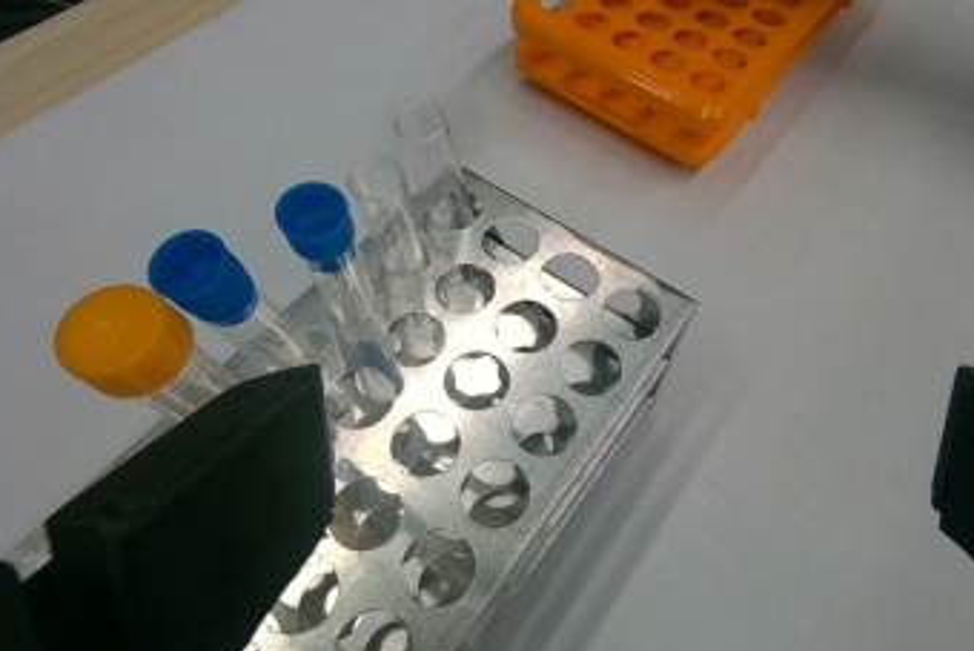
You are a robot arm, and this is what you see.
Question: Would the orange-capped tube be right of centre in a horizontally flipped copy of this image?
Answer: Yes.

Question: Which image direction, right or left, takes a centred tool away from the orange-capped tube?
Answer: Right.

